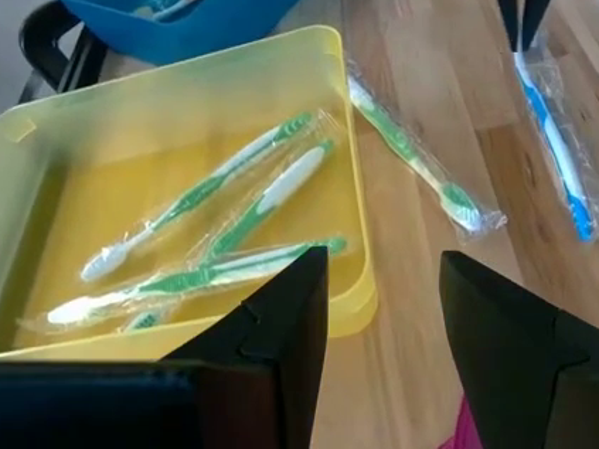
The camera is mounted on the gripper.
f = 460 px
[request] What is the separation between the fingertips and the yellow bin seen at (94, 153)?
[reply] Approx. 32.9 centimeters.
[request] how far the blue-and-white toothbrush seen at (560, 149) from gripper fingers
[reply] Approx. 20.4 centimeters.
[request] In which lateral direction, left or right, does the green toothbrush seen at (462, 208) sit relative to the gripper?
[reply] Right.
